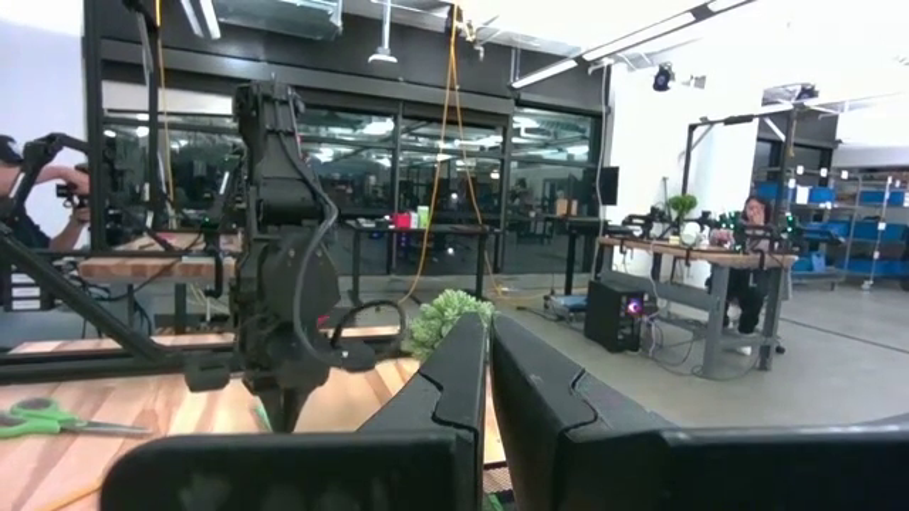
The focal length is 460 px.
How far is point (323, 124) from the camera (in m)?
4.785
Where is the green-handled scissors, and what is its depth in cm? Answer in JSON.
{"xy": [36, 416], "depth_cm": 50.4}
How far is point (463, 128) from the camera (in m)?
5.167
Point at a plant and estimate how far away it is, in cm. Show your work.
Pixel: (428, 325)
Edge pixels: (404, 342), (480, 300)
Apparent size = sqrt((480 - 404)**2 + (342 - 300)**2) = 87 px
Actual size ~ 11.5 cm
Distance = focal length * actual size / apparent size = 460 * 11.5 / 87 = 60.8 cm
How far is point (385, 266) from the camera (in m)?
5.025
